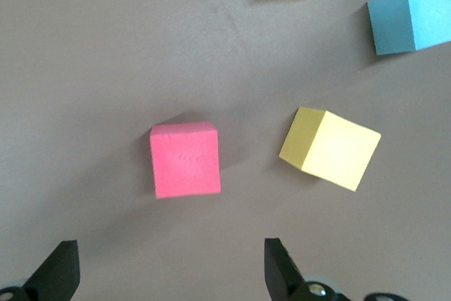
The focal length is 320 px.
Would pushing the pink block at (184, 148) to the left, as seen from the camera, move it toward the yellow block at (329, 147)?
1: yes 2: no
2

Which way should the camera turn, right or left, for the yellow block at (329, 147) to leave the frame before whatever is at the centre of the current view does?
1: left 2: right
1

